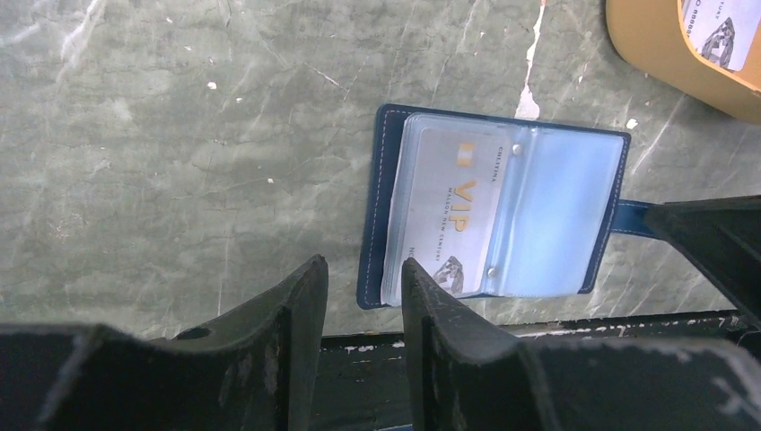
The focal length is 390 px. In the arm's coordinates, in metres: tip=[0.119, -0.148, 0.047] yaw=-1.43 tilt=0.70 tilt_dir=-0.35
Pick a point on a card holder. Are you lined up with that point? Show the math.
Card holder: at (550, 220)
Going straight down, the gripper lands at: (333, 229)
Offset right in the image: about 0.123 m
Offset up in the image: about -0.003 m
Image right, in the arm's axes = (cos(yaw), sin(yaw)) = (cos(-1.43), sin(-1.43)) = (0.140, -0.990)
Image up, in the arm's axes = (-sin(yaw), cos(yaw)) = (0.990, 0.140)
Move = offset right * image right + offset up * image up = 0.123 * (0.140, -0.990) + (-0.003) * (0.990, 0.140) = (0.014, -0.122) m
New position = tip + move = (0.119, -0.148) + (0.014, -0.122) = (0.133, -0.270) m
Distance to move = sqrt(0.014^2 + (-0.122)^2) = 0.123 m
Lined up (within 0.02 m)? 0.123 >= 0.02, so no
